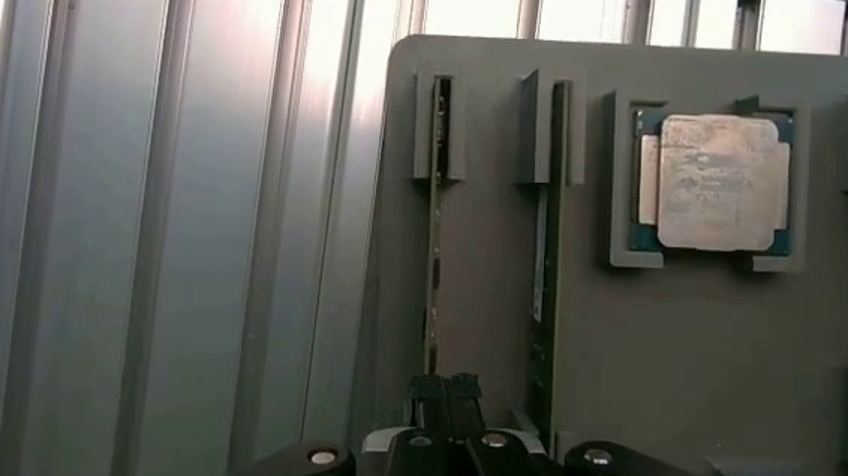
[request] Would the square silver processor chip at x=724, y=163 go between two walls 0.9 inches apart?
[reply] no
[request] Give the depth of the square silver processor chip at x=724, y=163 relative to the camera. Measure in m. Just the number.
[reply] 0.189
